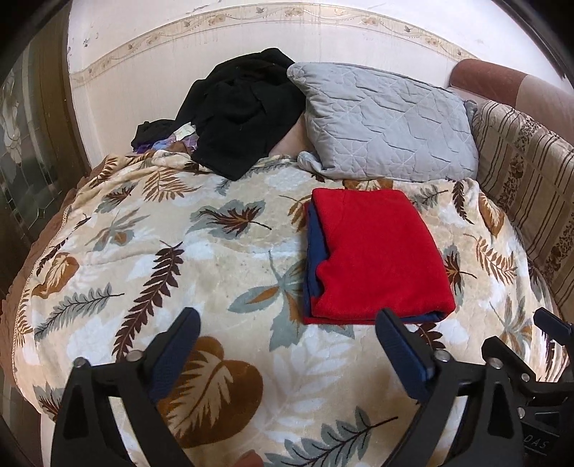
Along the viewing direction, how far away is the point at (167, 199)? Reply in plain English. The distance from the camera to the point at (167, 199) is 16.9 inches.
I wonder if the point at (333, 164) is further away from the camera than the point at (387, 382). yes
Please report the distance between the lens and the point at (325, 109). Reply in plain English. Relative to the camera, the point at (325, 109) sits at a depth of 17.5 inches.
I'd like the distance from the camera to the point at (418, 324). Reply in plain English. The depth of the point at (418, 324) is 9.5 inches.
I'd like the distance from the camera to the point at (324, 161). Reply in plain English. The point at (324, 161) has a depth from the camera of 18.6 inches.
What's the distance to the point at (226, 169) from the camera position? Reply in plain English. The photo places the point at (226, 169) at a depth of 19.9 inches.
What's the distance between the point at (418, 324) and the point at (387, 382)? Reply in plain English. Straight-line distance, the point at (418, 324) to the point at (387, 382): 3.8 inches.
